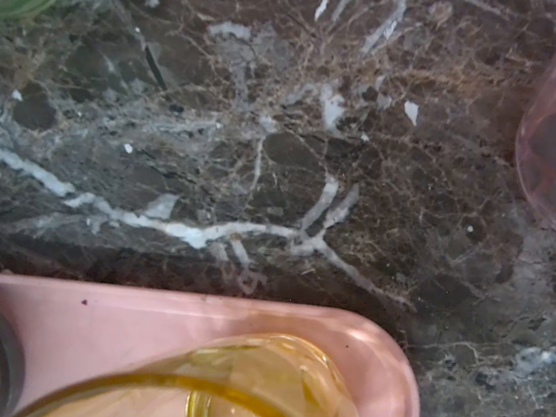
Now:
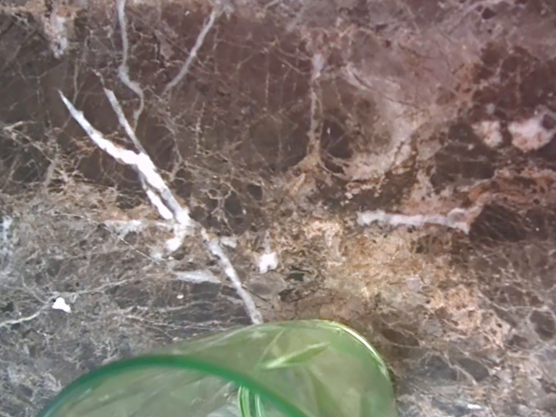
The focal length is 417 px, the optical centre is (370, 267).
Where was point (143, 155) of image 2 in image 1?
out of view
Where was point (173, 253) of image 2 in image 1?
out of view
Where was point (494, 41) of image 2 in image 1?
out of view
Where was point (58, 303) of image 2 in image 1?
out of view
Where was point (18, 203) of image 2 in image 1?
out of view
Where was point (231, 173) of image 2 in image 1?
out of view
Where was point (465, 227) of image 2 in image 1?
out of view
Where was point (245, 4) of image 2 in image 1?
out of view
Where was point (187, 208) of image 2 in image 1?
out of view
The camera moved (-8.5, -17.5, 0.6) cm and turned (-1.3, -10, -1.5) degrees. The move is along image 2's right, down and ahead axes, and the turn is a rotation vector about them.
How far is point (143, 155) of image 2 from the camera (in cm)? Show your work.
In image 1: out of view, so can't triangulate
Depth by eye ≈ 17.5 cm
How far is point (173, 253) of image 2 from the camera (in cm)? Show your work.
In image 1: out of view, so can't triangulate
Depth by eye ≈ 17.5 cm
